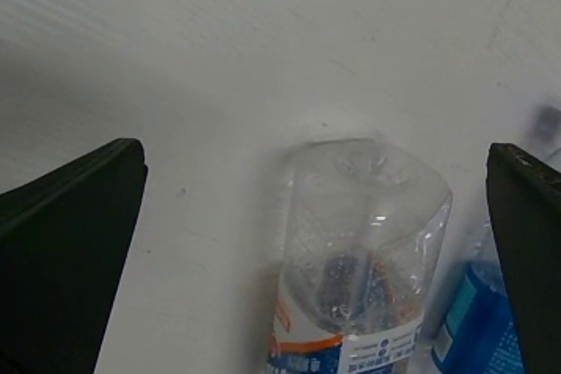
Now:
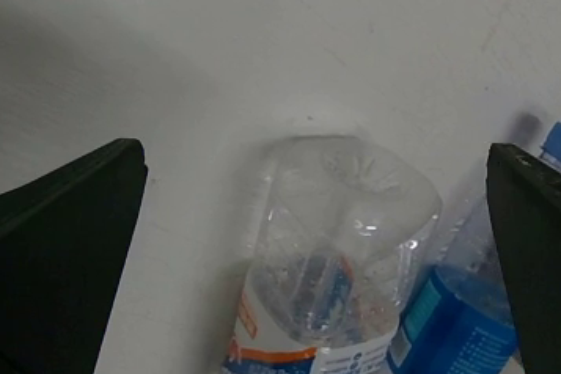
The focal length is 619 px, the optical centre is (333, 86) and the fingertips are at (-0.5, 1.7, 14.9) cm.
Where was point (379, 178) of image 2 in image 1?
[391, 174]
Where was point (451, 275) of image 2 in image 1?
[486, 269]
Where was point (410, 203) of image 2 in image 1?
[420, 194]
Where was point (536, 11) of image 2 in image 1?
[540, 6]
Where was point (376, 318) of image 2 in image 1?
[398, 305]
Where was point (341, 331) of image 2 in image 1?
[365, 319]
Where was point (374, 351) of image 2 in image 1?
[401, 338]
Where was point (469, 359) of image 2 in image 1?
[508, 349]
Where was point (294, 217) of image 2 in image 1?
[315, 217]
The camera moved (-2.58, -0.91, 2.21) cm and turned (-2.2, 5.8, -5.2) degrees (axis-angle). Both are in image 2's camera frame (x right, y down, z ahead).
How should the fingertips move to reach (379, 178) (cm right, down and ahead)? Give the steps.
Match in image 1: (391, 174)
Lens distortion: small
Corrected for the turn = (391, 174) rotated by (2.2, -5.8, 5.2) degrees = (321, 152)
Disparity in x = 321 - 379 = -58 px
Pixels from centre = 321 - 333 = -12 px
Depth = (focal length * move right - pixels from centre * move ahead) / disparity = (619 * (-2.58) - (-12) * 2.21) / (-58) = (-1597.02 - (-26.52)) / (-58) = -1570.5 / (-58) = 27.1 cm
Right of the camera = (x - centre x) * depth / focal length = (379 - 333) * 27.1 / 619 = 2.0 cm
Down from the camera = (y - centre y) * depth / focal length = (178 - 86) * 27.1 / 619 = 4.0 cm
Offset = (right, down, depth) - fingertips = (2.0, 4.0, 27.1) - (-0.5, 1.7, 14.9) = (2.5, 2.3, 12.2) cm
Would closing now pinch that exact spot? no
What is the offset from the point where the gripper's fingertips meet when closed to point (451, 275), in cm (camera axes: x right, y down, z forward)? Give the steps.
Match in image 1: (486, 269)
Lens distortion: small
Corrected for the turn = (486, 269) rotated by (2.2, -5.8, 5.2) degrees = (404, 250)
Disparity in x = 404 - 451 = -47 px
Pixels from centre = 404 - 333 = 71 px
Depth = (focal length * move right - pixels from centre * move ahead) / disparity = (619 * (-2.58) - 71 * 2.21) / (-47) = (-1597.02 - 156.91) / (-47) = -1753.93 / (-47) = 37.3 cm
Right of the camera = (x - centre x) * depth / focal length = (451 - 333) * 37.3 / 619 = 7.1 cm
Down from the camera = (y - centre y) * depth / focal length = (275 - 86) * 37.3 / 619 = 11.4 cm
Offset = (right, down, depth) - fingertips = (7.1, 11.4, 37.3) - (-0.5, 1.7, 14.9) = (7.6, 9.7, 22.4) cm
Would closing now pinch that exact spot? no
